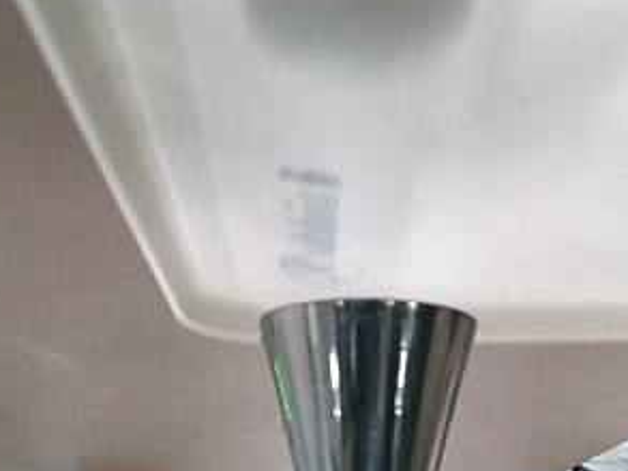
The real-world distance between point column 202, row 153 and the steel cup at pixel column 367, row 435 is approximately 95 mm.
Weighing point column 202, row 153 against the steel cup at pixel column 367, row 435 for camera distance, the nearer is the steel cup at pixel column 367, row 435.
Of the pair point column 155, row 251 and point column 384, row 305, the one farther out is point column 155, row 251.
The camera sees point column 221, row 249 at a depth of 266 mm.
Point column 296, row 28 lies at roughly 163 mm from the camera.
